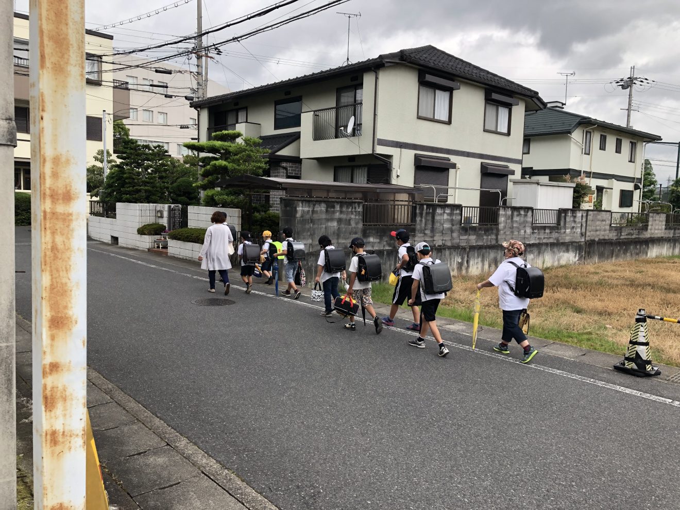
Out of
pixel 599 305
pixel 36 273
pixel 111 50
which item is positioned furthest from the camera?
pixel 111 50

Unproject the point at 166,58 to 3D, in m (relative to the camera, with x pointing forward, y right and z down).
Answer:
(20.48, -6.97, -7.88)

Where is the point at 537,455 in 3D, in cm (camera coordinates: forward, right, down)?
(427, 165, 168)

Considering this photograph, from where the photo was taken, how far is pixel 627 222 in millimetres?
24828

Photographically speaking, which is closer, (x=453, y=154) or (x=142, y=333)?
(x=142, y=333)

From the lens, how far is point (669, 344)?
8.09 meters

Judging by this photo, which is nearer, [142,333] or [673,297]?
[142,333]

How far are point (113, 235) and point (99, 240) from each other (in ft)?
5.76

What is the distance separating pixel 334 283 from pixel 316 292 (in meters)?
1.08

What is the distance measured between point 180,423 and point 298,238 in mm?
8116

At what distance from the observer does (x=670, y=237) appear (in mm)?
27375

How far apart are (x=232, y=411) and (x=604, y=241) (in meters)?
22.2

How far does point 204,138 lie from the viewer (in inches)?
1061

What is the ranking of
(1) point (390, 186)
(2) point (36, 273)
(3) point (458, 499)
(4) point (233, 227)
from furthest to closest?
(1) point (390, 186) → (4) point (233, 227) → (3) point (458, 499) → (2) point (36, 273)

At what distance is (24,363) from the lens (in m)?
5.88

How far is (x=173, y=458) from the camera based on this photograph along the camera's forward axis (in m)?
4.05

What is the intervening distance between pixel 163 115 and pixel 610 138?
1603 inches

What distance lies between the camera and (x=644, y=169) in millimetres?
39406

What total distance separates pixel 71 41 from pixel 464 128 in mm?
20748

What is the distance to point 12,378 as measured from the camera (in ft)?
9.31

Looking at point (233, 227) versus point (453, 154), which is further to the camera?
point (453, 154)

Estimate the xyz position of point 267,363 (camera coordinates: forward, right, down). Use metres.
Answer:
(6.48, -0.92, 1.38)

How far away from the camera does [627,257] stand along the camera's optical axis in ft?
79.9
